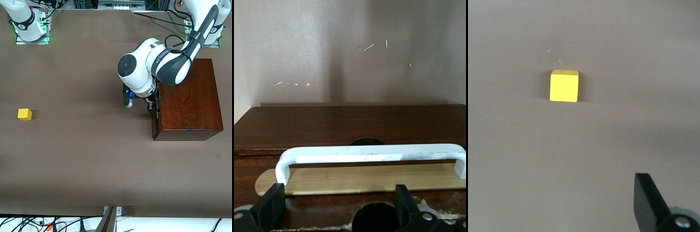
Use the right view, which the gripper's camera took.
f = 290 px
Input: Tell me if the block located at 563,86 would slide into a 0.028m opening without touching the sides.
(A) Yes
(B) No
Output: (B)
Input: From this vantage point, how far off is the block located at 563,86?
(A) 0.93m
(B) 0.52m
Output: (B)
